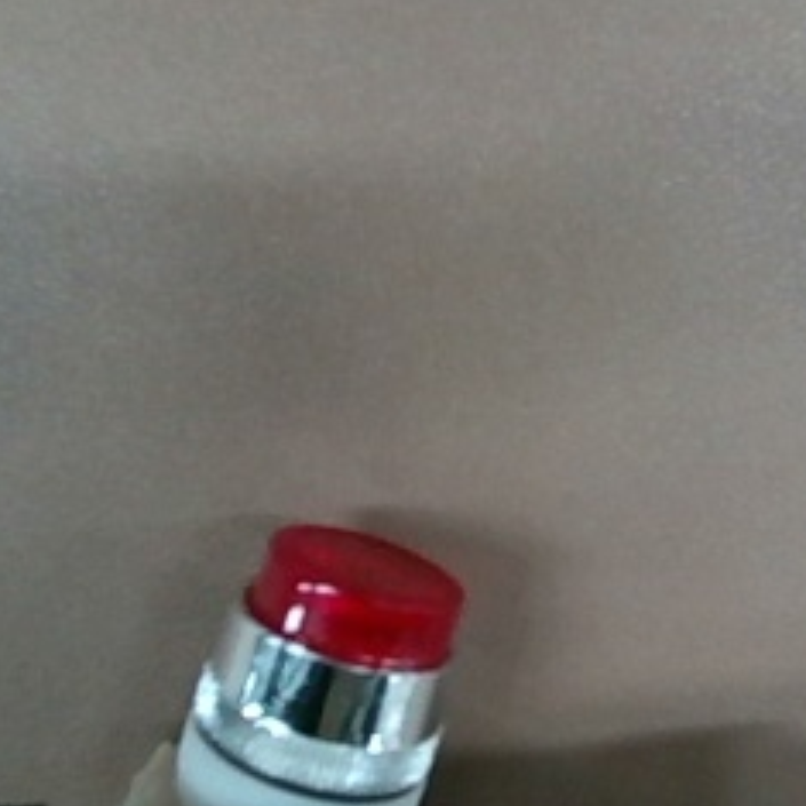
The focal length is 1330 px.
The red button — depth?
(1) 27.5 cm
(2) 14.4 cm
(2)
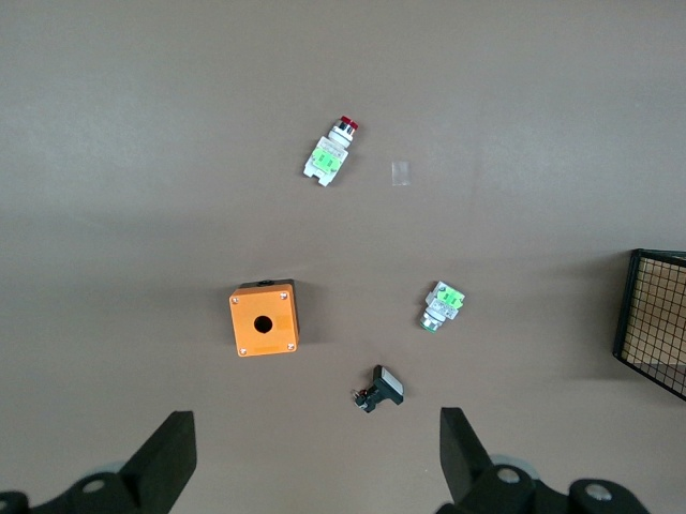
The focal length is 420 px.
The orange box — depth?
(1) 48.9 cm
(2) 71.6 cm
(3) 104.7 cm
(1)
